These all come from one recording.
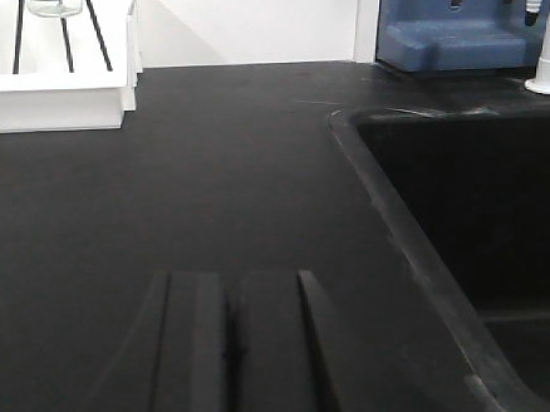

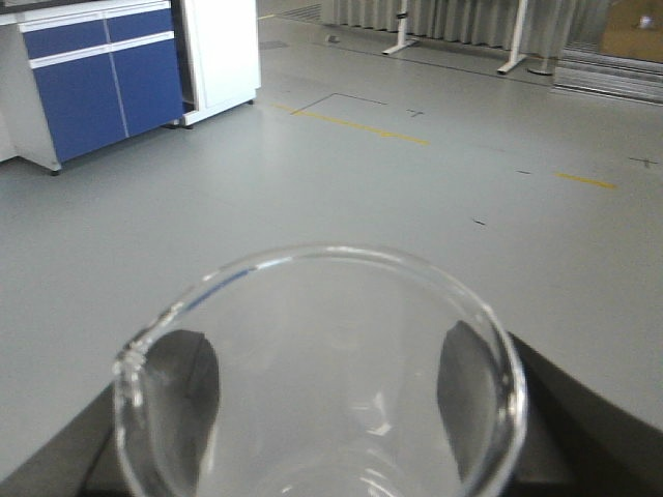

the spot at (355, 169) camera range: 259 cm
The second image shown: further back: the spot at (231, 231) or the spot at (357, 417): the spot at (231, 231)
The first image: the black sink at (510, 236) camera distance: 76 cm
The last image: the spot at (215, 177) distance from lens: 247 cm
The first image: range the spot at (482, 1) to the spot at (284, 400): 82 cm
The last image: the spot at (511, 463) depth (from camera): 8 cm
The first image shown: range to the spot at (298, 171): 57 cm
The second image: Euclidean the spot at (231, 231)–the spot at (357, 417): 196 cm
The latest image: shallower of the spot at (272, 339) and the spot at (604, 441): the spot at (604, 441)
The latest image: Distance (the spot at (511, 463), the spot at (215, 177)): 247 cm
